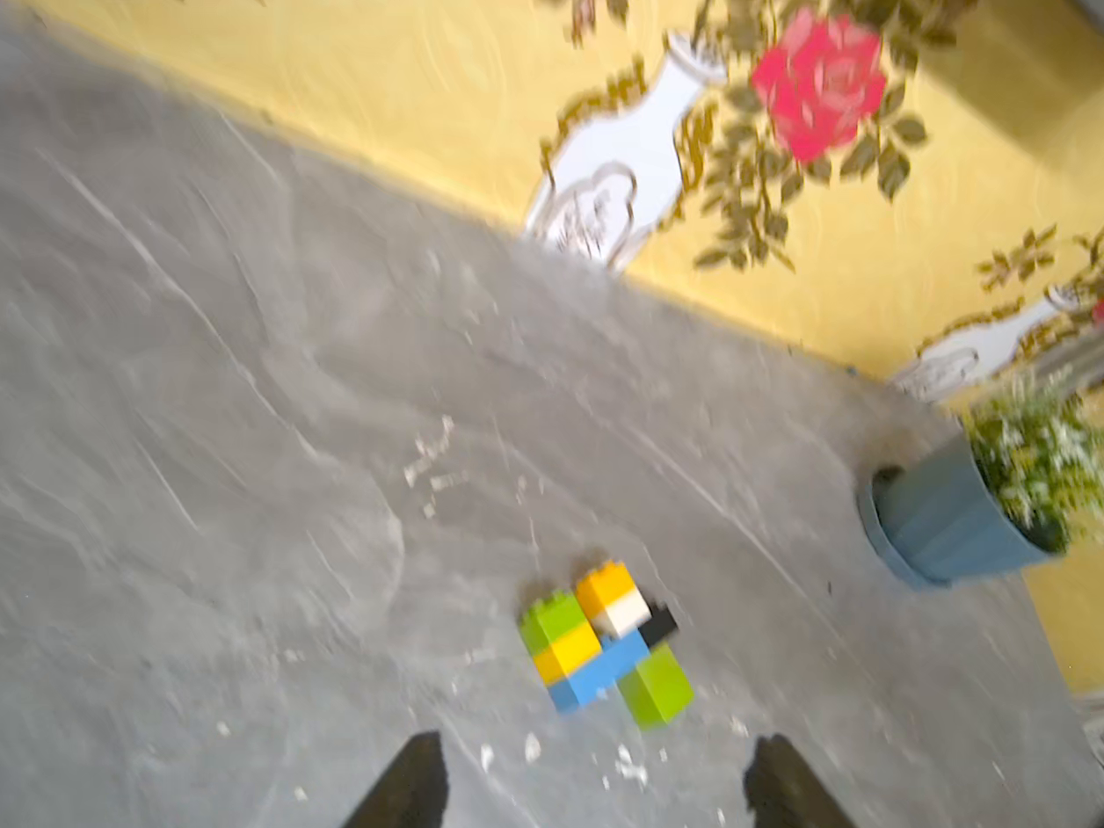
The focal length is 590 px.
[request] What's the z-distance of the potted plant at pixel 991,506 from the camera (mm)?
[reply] 523 mm.
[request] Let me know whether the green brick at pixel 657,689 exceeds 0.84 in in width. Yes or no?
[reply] Yes.
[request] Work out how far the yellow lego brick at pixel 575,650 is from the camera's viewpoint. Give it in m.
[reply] 0.378 m.
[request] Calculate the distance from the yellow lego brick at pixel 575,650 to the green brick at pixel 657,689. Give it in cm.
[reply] 6.4 cm.
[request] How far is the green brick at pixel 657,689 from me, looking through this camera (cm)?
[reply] 39.4 cm.
